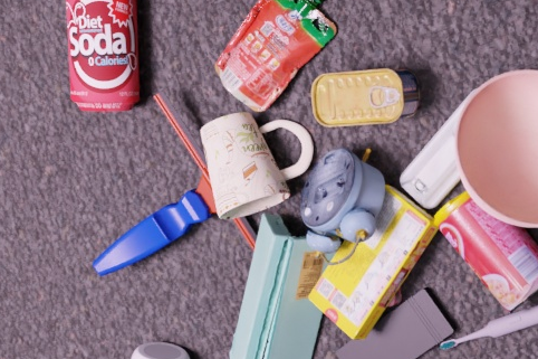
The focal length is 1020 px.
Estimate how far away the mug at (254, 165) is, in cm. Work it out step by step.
Edge pixels: (204, 153), (313, 153)
Actual size ≈ 11.8 cm
Apparent size = 313 - 204 = 109 px
Distance = focal length * actual size / apparent size = 1020 * 11.8 / 109 = 110.4 cm
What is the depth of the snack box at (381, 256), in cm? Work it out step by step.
Edge pixels: (418, 205), (330, 320)
Actual size ≈ 15.2 cm
Apparent size = sqrt((418 - 330)^2 + (320 - 205)^2) = 145 px
Distance = focal length * actual size / apparent size = 1020 * 15.2 / 145 = 106.9 cm
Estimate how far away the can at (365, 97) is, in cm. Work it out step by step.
Edge pixels: (311, 101), (419, 93)
Actual size ≈ 11.1 cm
Apparent size = sqrt((419 - 311)^2 + (101 - 93)^2) = 108 px
Distance = focal length * actual size / apparent size = 1020 * 11.1 / 108 = 104.8 cm
